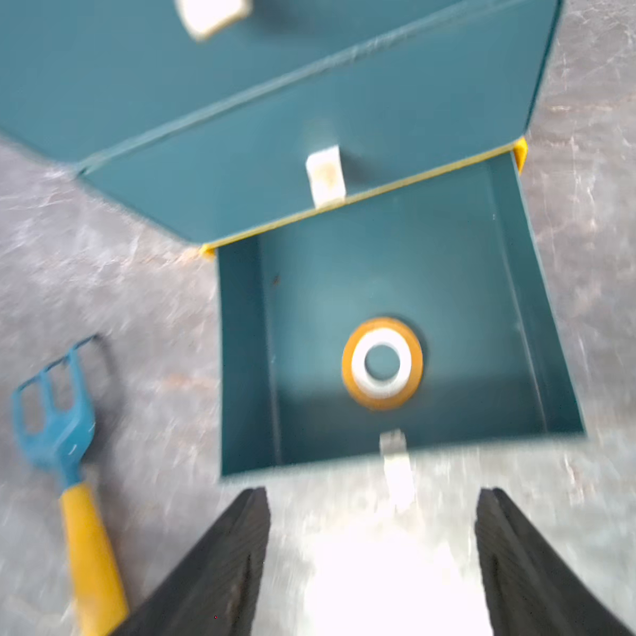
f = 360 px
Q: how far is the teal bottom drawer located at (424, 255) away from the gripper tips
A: About 18.5 centimeters
